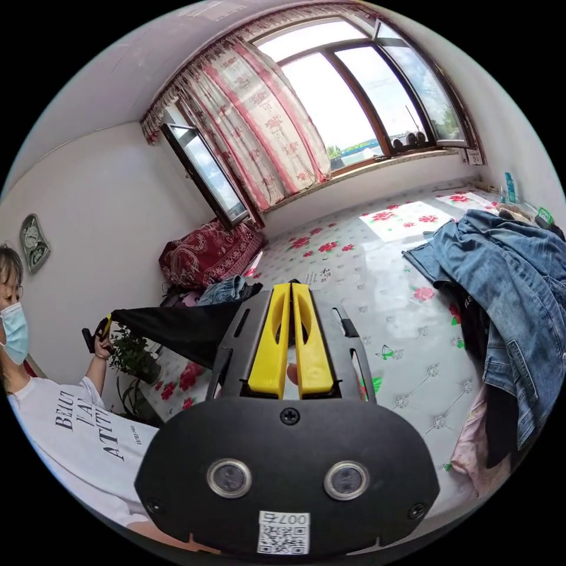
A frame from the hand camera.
**At which pixel can you see a bed, and how far away, in meters?**
(407,330), 0.43 metres

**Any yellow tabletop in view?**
no

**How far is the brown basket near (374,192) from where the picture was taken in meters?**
not in this picture

**how far the surface at (141,289) from the surface at (234,182)
[meters]**
1.40 metres

**What distance is the surface at (298,437) from the camera at in meters?**
0.04 metres

